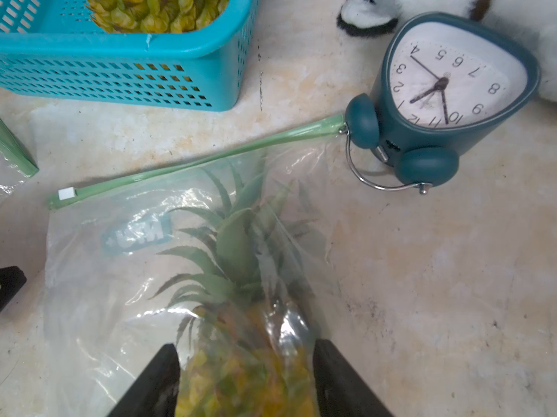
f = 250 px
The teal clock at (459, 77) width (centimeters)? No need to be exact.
8
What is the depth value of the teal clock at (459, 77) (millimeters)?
162
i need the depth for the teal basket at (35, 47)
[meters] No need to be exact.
0.17
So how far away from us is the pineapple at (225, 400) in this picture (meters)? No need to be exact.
0.11
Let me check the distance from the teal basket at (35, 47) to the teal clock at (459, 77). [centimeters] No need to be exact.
28
